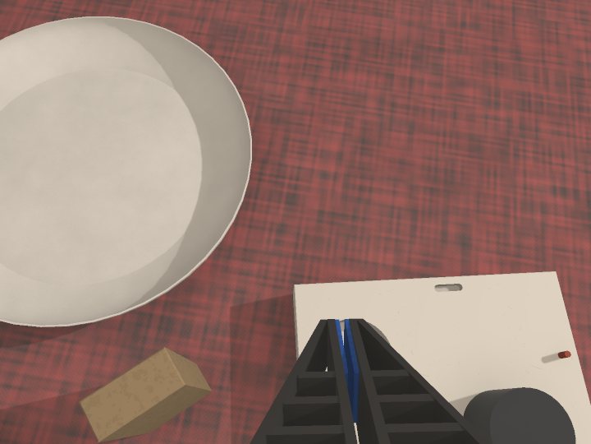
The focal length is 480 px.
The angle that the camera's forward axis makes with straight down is 21 degrees.
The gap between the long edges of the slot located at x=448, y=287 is 0.2 inches.
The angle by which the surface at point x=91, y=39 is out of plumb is 56 degrees.
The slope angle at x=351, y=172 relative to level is 0 degrees.
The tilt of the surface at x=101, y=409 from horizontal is 0 degrees.
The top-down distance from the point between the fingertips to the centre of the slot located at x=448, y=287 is 5.0 inches.
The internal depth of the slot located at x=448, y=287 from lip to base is 0.2 inches.
